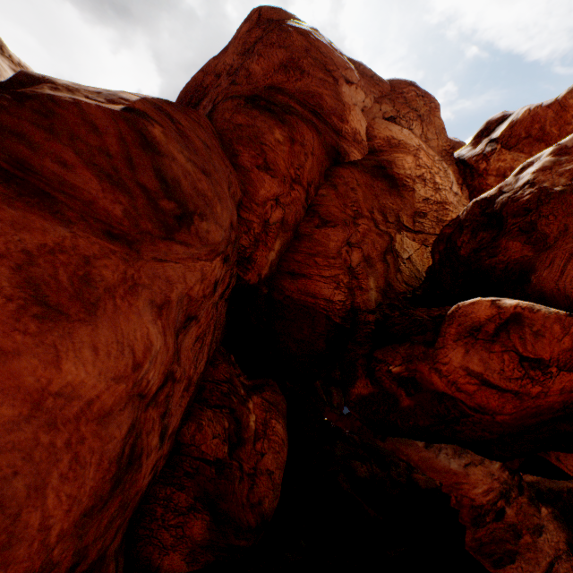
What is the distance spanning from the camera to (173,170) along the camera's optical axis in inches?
382

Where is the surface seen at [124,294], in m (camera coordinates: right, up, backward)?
(-4.44, -0.21, -7.87)

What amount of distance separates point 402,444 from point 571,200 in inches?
455

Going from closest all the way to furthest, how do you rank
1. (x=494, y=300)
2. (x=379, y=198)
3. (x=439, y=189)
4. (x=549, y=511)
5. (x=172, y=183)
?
(x=494, y=300), (x=172, y=183), (x=549, y=511), (x=379, y=198), (x=439, y=189)

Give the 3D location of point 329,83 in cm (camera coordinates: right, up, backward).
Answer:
(267, 1249, -1764)

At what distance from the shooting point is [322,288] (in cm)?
1571

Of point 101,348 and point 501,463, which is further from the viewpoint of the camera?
point 501,463

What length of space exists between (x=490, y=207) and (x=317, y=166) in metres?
8.80

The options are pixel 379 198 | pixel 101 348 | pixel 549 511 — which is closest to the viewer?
pixel 101 348

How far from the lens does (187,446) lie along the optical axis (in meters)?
11.5

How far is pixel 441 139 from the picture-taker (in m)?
26.2

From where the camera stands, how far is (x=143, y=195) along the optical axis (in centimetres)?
882

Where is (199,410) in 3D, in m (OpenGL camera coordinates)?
(-3.80, -5.39, -12.46)

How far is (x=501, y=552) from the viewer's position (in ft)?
34.3

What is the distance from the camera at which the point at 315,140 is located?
627 inches

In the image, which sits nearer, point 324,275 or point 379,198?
point 324,275

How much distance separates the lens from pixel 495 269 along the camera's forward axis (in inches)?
429

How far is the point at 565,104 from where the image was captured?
61.4 feet

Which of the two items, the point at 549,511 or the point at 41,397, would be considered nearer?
the point at 41,397

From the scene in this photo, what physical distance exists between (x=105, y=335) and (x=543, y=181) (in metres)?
14.5

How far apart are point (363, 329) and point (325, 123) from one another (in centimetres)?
1268

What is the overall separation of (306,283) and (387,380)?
22.9 ft

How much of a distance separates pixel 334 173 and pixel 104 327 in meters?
14.3
